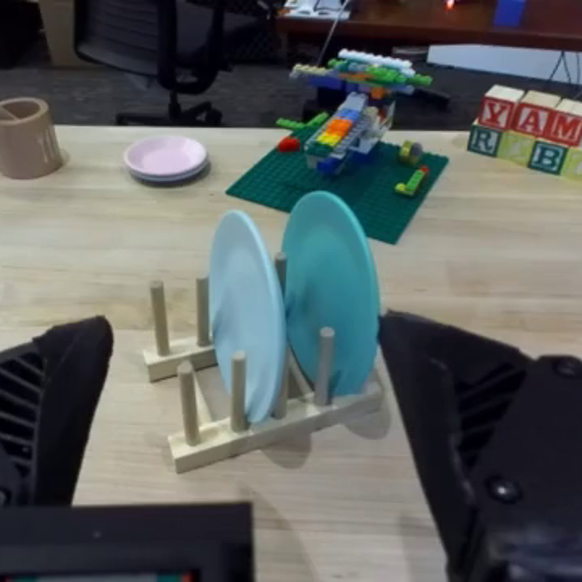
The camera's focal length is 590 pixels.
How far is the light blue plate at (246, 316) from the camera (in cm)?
31.5
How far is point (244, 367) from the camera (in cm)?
29.0
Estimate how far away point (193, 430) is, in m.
0.31
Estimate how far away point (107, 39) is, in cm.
200.5
